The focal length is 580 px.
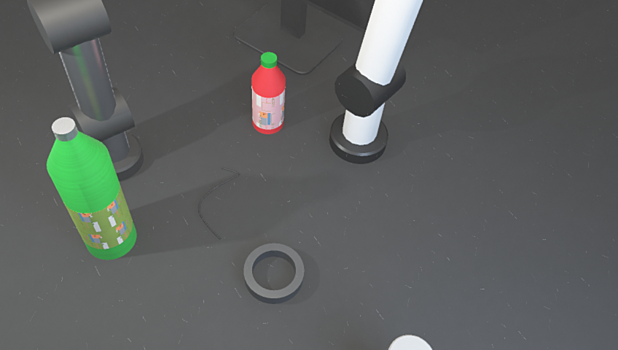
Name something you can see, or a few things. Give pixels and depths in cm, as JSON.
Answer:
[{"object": "bottle", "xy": [268, 95], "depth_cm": 110.9}]

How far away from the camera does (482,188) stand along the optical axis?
1158 mm

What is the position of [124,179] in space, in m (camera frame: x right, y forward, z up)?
(-0.353, 1.107, -0.008)

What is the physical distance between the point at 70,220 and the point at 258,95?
0.42 meters

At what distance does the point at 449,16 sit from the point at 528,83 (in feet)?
0.90

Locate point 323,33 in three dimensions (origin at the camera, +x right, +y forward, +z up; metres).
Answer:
(0.034, 1.381, 0.339)

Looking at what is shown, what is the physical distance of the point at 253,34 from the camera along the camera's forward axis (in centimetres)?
136.2

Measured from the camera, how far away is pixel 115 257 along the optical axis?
1013 mm

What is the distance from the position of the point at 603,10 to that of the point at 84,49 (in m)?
1.32

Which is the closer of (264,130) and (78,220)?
(78,220)

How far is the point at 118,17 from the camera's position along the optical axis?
1379 mm

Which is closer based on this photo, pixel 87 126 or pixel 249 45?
pixel 87 126

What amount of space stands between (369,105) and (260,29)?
1.544ft

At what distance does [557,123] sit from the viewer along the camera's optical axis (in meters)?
1.27

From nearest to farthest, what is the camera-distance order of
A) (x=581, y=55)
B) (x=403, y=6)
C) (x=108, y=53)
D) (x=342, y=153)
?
1. (x=403, y=6)
2. (x=342, y=153)
3. (x=108, y=53)
4. (x=581, y=55)

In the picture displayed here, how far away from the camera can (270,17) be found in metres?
1.40

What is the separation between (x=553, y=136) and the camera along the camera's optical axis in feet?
4.11

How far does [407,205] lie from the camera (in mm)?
1122
